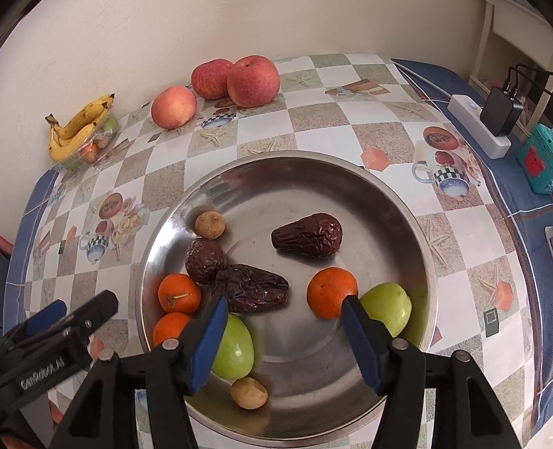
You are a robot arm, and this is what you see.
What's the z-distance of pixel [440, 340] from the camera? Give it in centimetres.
13.3 centimetres
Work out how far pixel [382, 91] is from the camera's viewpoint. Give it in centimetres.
28.9 centimetres
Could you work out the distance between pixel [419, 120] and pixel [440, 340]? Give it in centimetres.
25.1 centimetres
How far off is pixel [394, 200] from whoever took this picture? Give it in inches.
6.4 inches
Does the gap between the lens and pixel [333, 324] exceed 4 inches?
Yes
